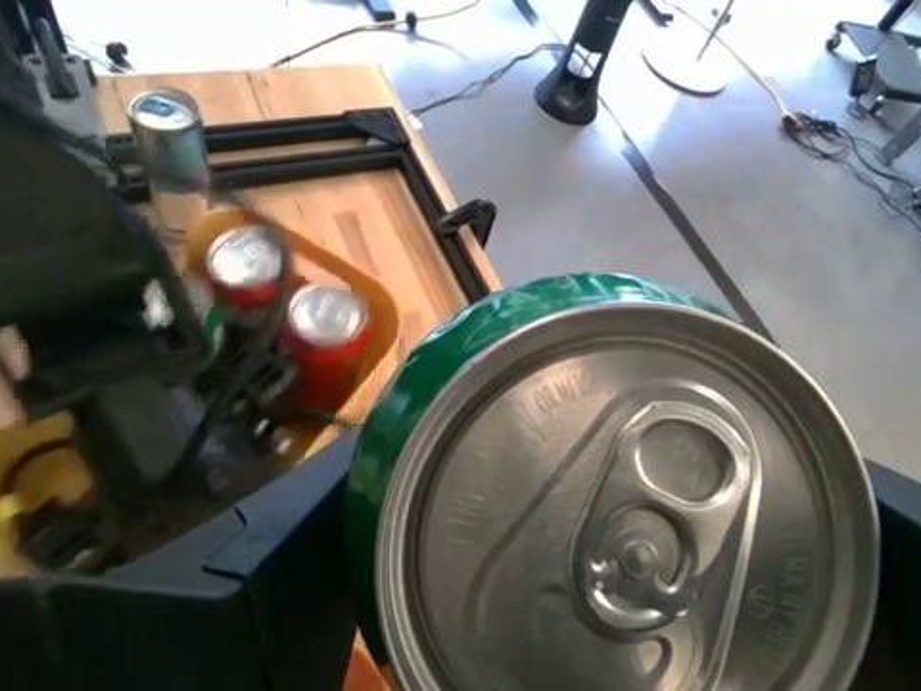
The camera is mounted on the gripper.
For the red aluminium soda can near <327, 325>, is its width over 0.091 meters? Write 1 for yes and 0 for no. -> 0
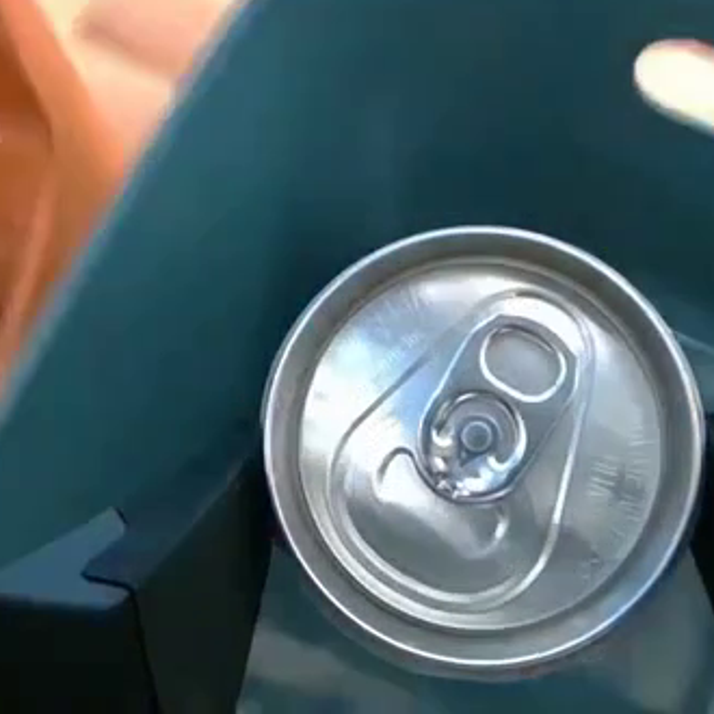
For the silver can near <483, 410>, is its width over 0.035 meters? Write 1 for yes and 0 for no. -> 1
